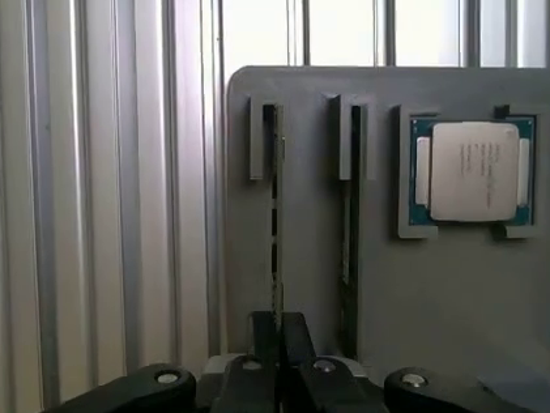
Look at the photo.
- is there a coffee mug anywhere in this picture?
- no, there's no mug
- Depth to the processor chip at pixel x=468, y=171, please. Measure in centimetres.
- That's 22.4 cm.
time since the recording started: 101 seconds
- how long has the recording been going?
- 101 seconds
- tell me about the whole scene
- a grey plate with raised holders sits against a ridged, silvery surface. a square processor chip rests in the holder on the right, and thin parts stand edge-on in the narrow slots to its left. black gripper fingers reach in from the bottom.
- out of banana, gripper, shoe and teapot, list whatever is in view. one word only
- gripper
